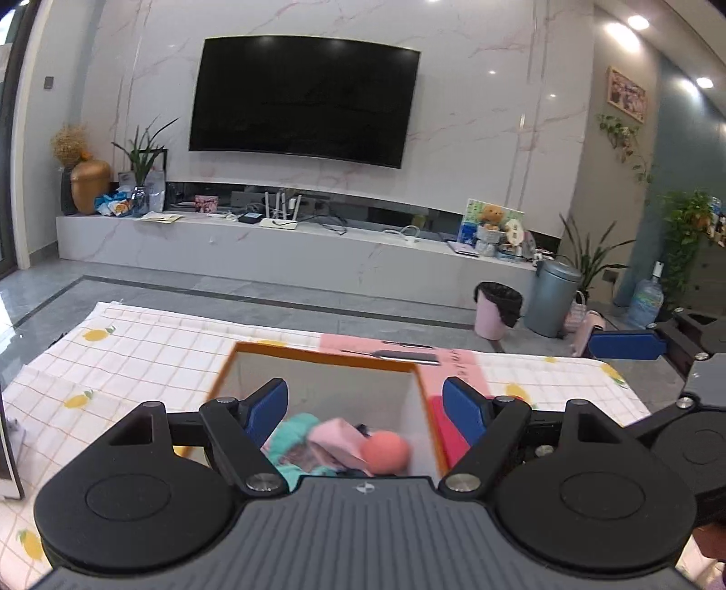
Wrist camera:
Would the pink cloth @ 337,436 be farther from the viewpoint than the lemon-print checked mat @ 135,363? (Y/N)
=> N
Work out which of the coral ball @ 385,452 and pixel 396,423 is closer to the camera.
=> the coral ball @ 385,452
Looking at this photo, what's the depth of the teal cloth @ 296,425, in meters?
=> approx. 0.343 meters
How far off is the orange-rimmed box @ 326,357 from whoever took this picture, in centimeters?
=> approx. 37.5 centimeters
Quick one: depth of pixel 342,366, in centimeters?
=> approx. 38.1 centimeters
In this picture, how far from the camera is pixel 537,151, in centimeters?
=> approx. 174.7 centimeters
